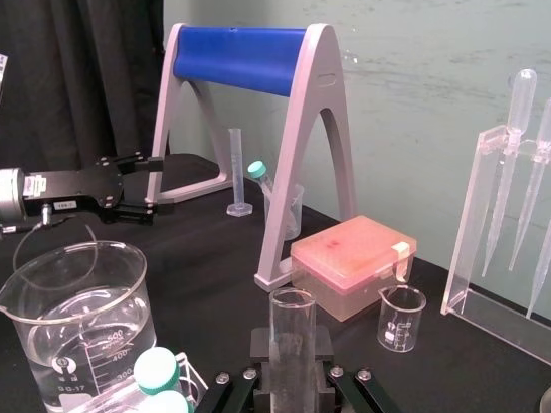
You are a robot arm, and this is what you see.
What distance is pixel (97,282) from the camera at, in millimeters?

317 millimeters

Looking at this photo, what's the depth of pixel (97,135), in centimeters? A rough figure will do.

103 centimeters

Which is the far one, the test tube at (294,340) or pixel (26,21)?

pixel (26,21)

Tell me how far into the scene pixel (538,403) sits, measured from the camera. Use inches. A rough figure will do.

12 inches

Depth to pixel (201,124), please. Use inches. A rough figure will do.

55 inches

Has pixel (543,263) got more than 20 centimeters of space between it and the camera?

yes

